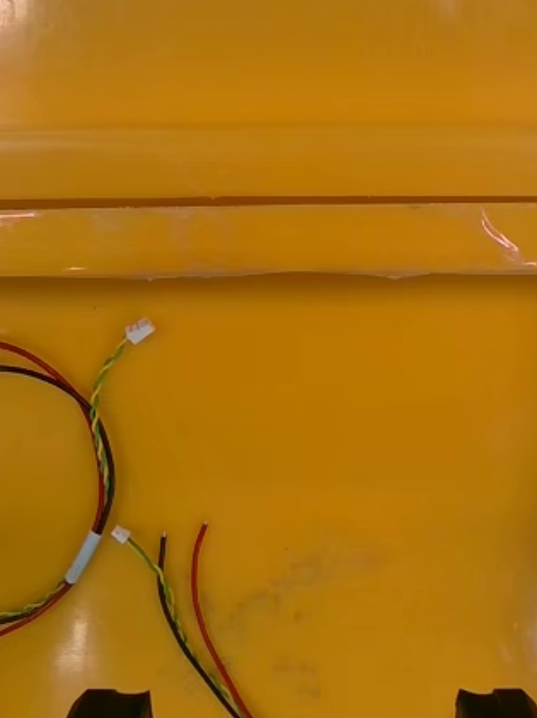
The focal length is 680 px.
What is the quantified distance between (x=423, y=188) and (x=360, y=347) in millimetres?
82

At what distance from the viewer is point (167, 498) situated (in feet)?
0.794

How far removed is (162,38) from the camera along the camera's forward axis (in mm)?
204

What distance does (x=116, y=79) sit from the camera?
20.8 centimetres

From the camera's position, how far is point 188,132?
15.2 centimetres

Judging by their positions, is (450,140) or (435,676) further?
(435,676)

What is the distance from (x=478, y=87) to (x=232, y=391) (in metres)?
0.123

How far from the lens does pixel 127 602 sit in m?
0.254

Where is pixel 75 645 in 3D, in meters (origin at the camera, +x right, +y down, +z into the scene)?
(-0.074, 0.111, 0.260)

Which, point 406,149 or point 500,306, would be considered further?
point 500,306

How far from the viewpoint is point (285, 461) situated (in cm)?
23.6

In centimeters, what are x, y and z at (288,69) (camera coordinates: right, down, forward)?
(0.6, -8.7, 20.5)

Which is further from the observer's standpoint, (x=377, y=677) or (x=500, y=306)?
(x=377, y=677)

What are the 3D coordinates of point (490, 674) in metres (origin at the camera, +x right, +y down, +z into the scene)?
(0.087, 0.124, 0.254)

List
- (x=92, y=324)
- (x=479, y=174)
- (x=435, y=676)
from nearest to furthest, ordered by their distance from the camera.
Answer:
(x=479, y=174) < (x=92, y=324) < (x=435, y=676)

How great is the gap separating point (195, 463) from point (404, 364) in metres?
0.081

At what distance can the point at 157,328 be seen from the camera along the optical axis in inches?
8.91

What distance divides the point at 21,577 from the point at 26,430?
0.194ft

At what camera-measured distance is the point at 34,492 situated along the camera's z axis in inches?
9.60

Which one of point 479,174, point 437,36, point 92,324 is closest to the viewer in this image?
point 479,174

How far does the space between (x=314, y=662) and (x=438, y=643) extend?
0.160 feet

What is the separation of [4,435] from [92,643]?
0.292 feet

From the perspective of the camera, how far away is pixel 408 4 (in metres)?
0.198
